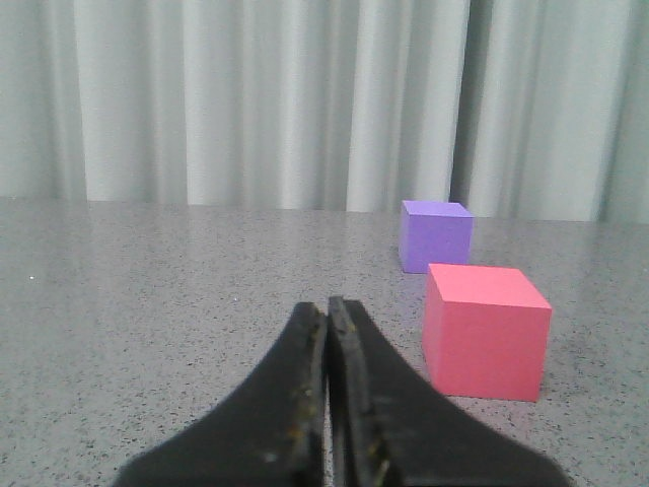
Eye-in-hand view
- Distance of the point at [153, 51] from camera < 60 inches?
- Yes
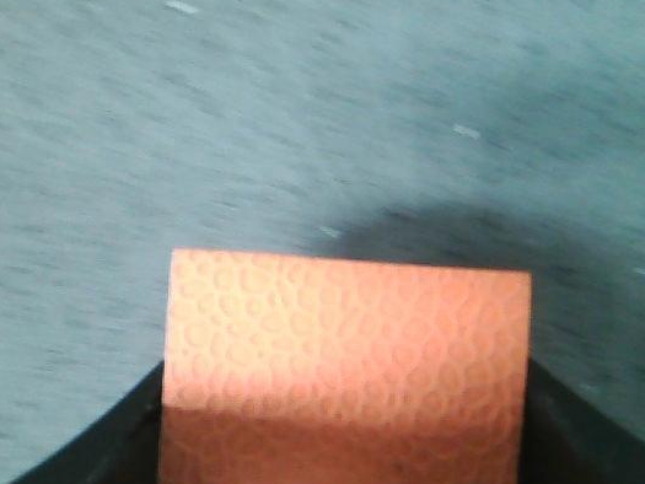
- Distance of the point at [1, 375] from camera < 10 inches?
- Yes
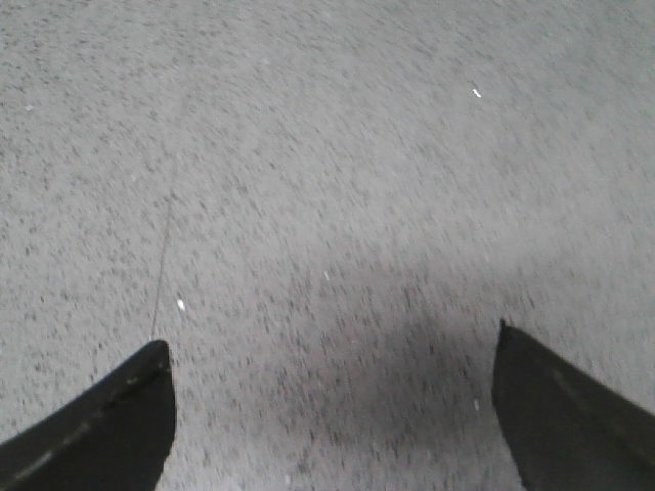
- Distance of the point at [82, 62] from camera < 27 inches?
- Yes
